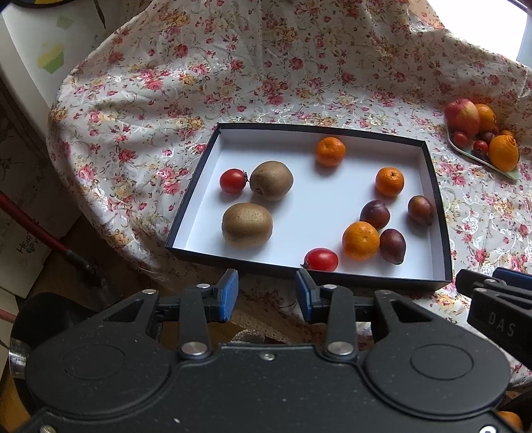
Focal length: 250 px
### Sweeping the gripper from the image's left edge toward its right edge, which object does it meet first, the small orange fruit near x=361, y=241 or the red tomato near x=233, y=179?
the red tomato

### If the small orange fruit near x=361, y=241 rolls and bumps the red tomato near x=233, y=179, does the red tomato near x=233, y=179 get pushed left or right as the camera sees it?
left

